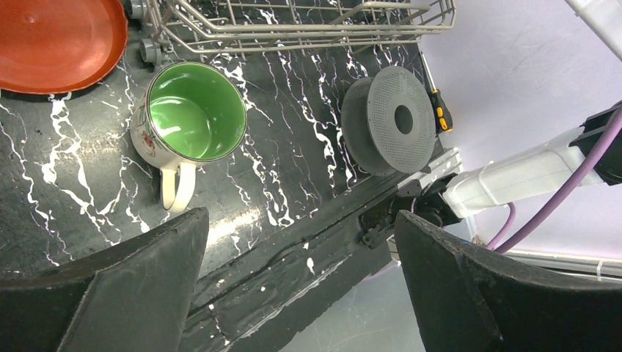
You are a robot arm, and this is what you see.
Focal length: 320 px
Input: Viewed in portrait after a clockwise quarter-turn, does the green mug at pixel (x=196, y=114) lie toward the top or bottom?
Output: top
Input: To drag the plate at pixel (x=59, y=40) away from the centre of the photo, which way should it be pulled, right or left?
Output: left
